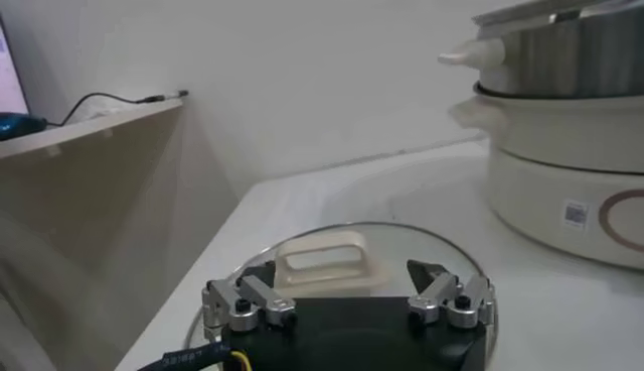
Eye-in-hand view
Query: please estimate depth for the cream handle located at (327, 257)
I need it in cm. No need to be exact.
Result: Maybe 31cm.
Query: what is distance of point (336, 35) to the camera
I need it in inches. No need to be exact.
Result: Approximately 24in.
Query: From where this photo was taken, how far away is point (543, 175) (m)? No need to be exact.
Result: It's 0.28m away.
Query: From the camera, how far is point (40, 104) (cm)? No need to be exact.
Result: Looks like 74cm.
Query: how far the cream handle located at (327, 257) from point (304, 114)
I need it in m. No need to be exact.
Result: About 0.43m apart.
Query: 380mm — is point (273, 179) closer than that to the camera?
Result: no
